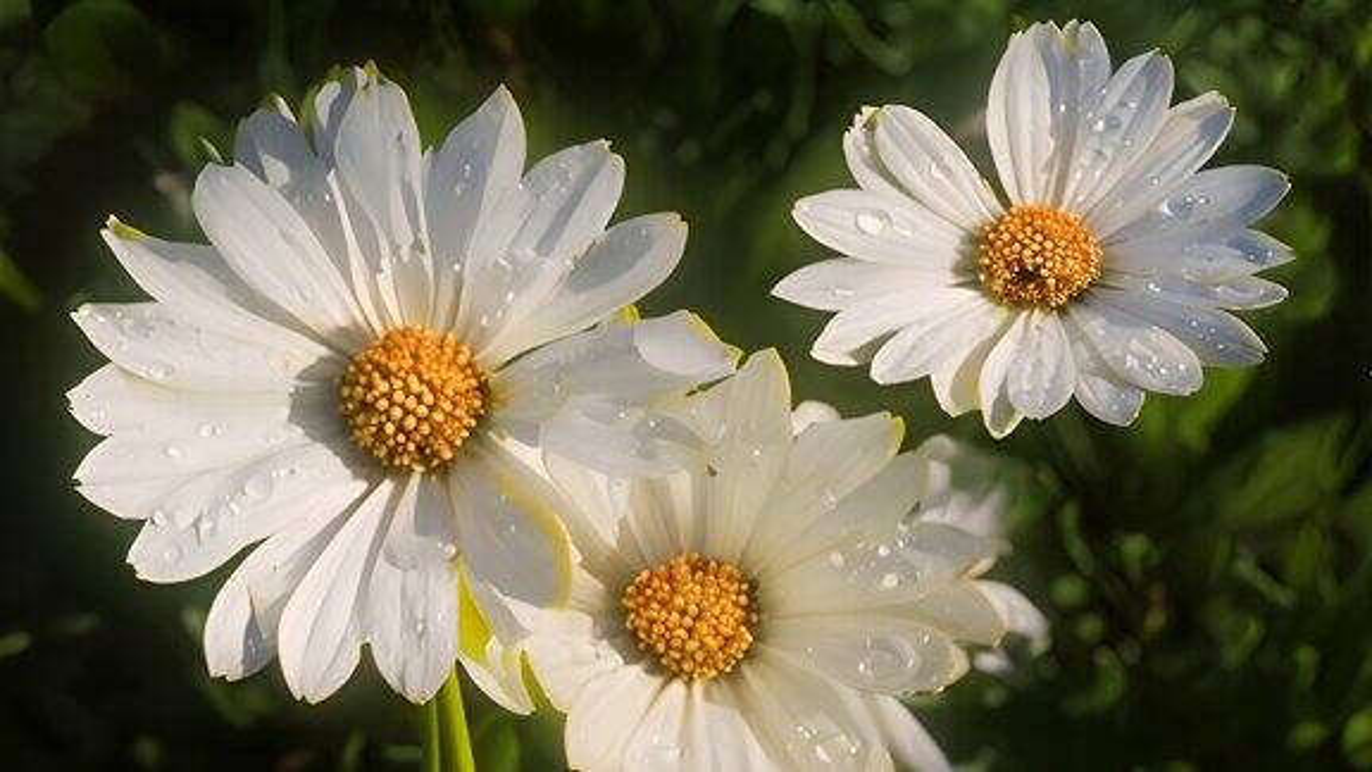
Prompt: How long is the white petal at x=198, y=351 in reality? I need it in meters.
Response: around 0.025 meters

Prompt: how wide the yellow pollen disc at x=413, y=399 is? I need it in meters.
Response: around 0.013 meters

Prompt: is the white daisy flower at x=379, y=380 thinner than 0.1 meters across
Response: yep

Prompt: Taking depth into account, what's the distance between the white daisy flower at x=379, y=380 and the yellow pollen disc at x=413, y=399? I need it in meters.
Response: around 0.008 meters

